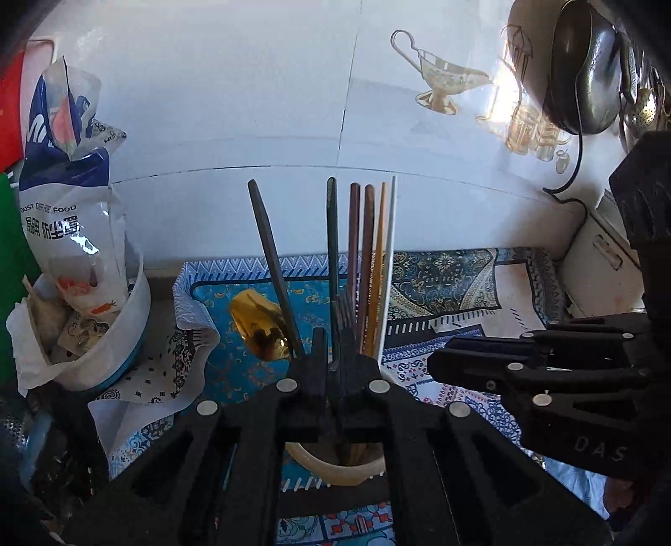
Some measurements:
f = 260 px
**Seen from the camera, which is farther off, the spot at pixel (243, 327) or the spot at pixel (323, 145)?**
the spot at pixel (323, 145)

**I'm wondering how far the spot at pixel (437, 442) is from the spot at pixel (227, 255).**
29.8 cm

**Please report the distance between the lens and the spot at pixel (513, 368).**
8.1 cm

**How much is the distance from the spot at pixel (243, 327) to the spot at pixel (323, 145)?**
18.6 cm

